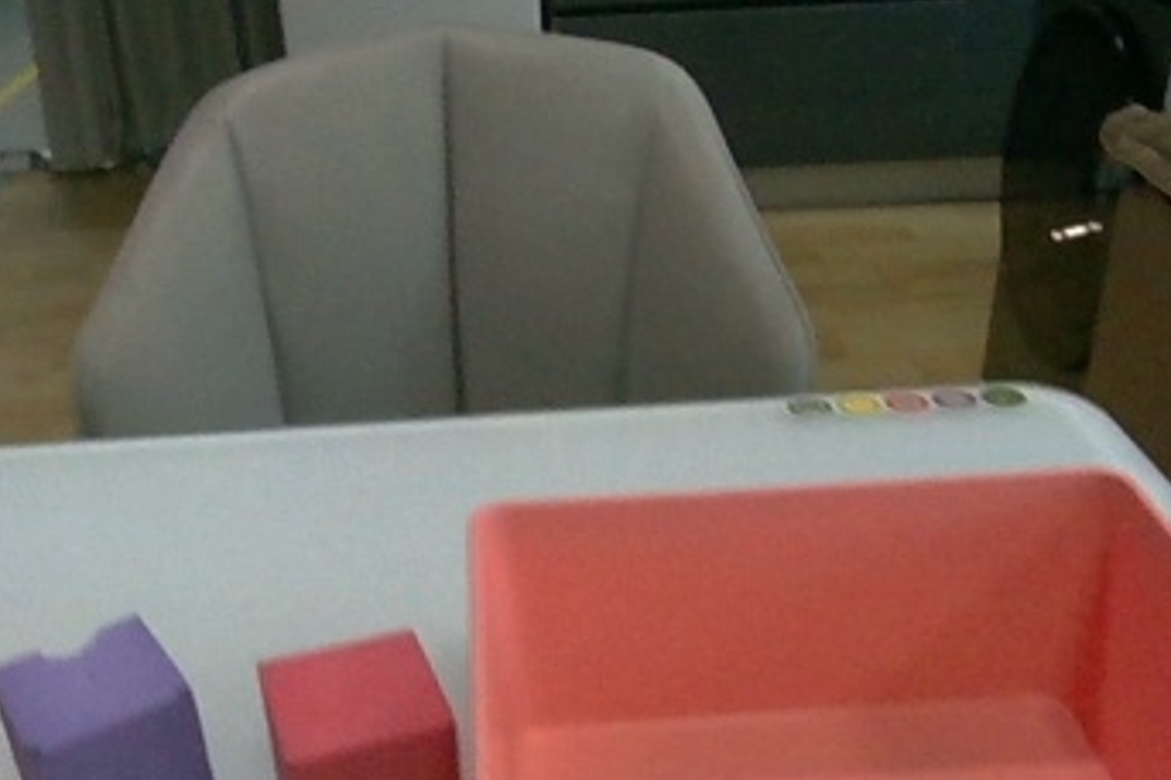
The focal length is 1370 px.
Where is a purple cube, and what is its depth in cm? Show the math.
Location: (101, 720)
Edge pixels: (21, 776), (198, 712)
Size in the image = √((198 − 21)² + (776 − 712)²) = 188 px
Actual size ≈ 6.3 cm
Distance from the camera = focal length × actual size ÷ size in the image = 1370 × 6.3 ÷ 188 = 45.9 cm
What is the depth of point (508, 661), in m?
0.508
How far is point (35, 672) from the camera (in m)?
0.492
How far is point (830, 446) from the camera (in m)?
0.752
